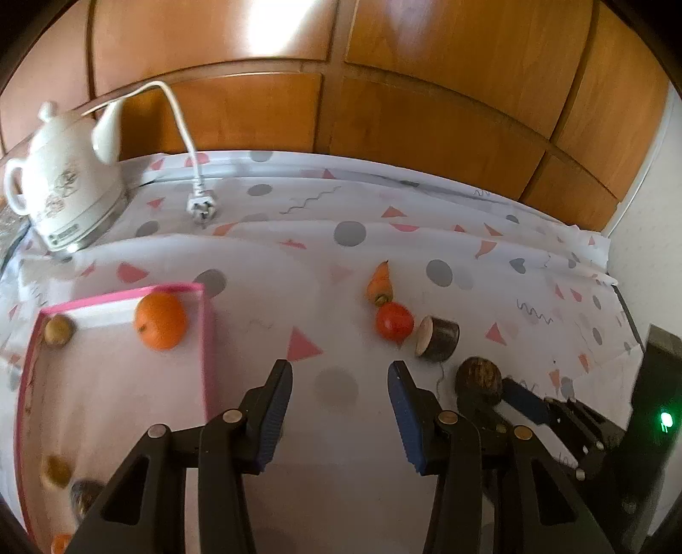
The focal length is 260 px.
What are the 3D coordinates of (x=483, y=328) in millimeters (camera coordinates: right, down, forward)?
(139, 30, 223)

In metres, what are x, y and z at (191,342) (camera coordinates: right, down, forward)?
(-0.102, 0.032, 0.160)

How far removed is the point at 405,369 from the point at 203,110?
38.5 centimetres

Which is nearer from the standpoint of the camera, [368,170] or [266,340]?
[266,340]

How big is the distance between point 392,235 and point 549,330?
0.224 m

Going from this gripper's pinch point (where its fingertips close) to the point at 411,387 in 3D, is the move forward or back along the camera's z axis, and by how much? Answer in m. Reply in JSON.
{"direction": "back", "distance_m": 0.038}

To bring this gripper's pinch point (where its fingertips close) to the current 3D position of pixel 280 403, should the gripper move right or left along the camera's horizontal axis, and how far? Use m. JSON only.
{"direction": "left", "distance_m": 0.023}

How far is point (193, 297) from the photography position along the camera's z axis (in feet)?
0.522

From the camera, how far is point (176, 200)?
0.855ft

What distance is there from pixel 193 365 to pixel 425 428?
14.8 centimetres

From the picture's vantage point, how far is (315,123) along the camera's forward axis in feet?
0.973

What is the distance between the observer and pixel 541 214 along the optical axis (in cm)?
39.3

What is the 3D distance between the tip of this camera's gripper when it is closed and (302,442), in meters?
0.057

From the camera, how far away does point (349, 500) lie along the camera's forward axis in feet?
0.394

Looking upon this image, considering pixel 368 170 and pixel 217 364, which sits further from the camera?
pixel 368 170

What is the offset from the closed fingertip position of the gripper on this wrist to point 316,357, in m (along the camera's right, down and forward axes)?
(-0.015, 0.007, 0.047)

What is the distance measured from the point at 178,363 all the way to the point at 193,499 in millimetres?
92

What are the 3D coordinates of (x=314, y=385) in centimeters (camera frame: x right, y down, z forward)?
(-1.6, 5.8, 16.4)

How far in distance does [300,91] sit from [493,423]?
395 mm

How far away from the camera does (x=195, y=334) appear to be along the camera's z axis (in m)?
0.164

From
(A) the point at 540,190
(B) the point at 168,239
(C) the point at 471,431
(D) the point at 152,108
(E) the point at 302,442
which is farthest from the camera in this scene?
(A) the point at 540,190

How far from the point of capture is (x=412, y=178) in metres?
0.349

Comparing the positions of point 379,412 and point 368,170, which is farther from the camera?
point 368,170

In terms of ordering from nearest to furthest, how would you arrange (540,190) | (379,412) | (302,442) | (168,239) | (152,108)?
(302,442) < (379,412) < (168,239) < (152,108) < (540,190)

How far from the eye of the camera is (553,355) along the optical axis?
0.217 m

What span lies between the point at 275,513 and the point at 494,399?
0.168m

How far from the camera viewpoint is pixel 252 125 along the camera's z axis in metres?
0.287
